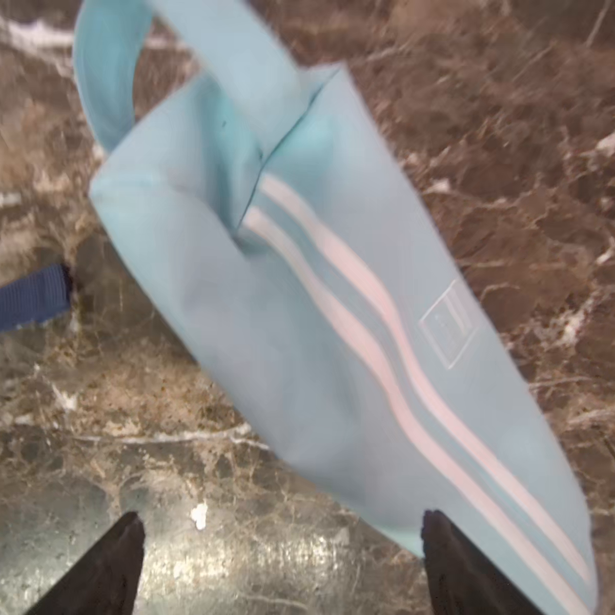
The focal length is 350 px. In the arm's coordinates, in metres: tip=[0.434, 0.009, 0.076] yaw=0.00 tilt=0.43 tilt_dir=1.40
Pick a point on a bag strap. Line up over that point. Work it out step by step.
Bag strap: pixel (106, 22)
Spot straight below the gripper: (265, 425)
Offset right in the picture: about -0.071 m
Offset up in the picture: about 0.169 m
Picture right, in the arm's axes = (cos(yaw), sin(yaw)) = (cos(0.00), sin(0.00)) = (1.000, 0.000)
Picture up, in the arm's axes = (-sin(yaw), cos(yaw)) = (0.000, 1.000)
Move = offset right * picture right + offset up * picture up = -0.071 * (1.000, 0.000) + 0.169 * (0.000, 1.000) = (-0.071, 0.169) m
New position = tip + move = (0.434, 0.009) + (-0.071, 0.169) = (0.363, 0.178) m
Length of the move = sqrt((-0.071)^2 + 0.169^2) = 0.183 m
Lined up already (within 0.02 m)? 0.183 >= 0.02, so no
